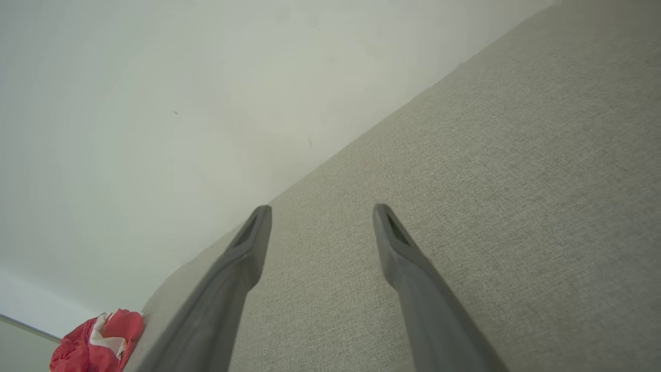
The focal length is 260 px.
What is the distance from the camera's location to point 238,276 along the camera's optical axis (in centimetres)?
8.0

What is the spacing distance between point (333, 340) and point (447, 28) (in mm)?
574

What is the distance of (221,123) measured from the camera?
0.574m

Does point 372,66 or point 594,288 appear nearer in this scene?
point 594,288

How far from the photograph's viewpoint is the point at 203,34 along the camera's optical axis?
0.477 metres

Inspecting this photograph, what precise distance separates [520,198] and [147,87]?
680 millimetres

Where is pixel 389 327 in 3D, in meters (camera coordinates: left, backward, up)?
(-0.041, -0.177, -0.086)

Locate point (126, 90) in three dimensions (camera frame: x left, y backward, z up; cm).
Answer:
(44.4, -53.0, 25.0)

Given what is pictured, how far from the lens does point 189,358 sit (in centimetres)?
5.5

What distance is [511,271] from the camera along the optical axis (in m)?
0.152

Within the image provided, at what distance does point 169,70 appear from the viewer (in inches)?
20.11

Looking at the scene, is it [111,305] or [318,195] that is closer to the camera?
[318,195]

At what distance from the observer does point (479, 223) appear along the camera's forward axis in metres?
0.181

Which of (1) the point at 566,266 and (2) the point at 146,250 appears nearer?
(1) the point at 566,266

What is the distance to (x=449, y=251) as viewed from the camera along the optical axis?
0.183 meters

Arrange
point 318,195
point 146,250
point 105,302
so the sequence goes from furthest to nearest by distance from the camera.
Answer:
point 105,302
point 146,250
point 318,195

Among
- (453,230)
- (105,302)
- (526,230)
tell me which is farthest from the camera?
(105,302)

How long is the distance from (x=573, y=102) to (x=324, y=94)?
1.425 ft

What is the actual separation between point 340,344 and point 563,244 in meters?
0.161

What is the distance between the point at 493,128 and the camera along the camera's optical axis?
230 mm

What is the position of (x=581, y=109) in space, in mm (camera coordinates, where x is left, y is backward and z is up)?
(-194, -187, 75)

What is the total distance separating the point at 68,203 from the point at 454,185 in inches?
38.37

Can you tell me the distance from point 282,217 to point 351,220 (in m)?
0.154
